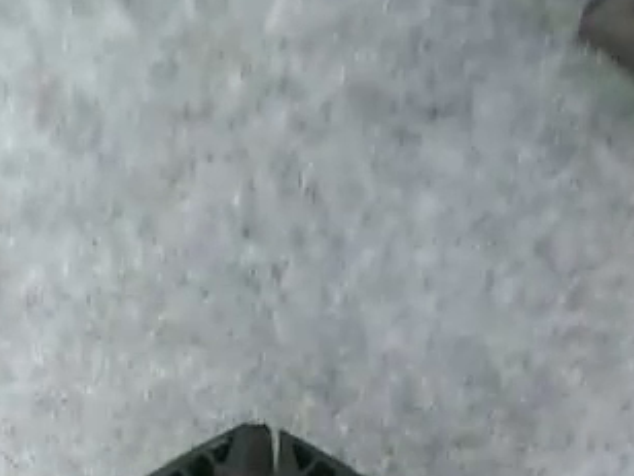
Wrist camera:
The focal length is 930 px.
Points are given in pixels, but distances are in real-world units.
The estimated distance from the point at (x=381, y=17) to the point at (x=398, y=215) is 4.8 centimeters.
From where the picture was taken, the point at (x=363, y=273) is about 24.0 centimeters away.
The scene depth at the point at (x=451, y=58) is 23.1 centimeters.
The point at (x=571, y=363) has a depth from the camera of 24.5 centimeters.
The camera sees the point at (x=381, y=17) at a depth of 23.0 centimeters.
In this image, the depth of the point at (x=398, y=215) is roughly 23.8 centimeters.
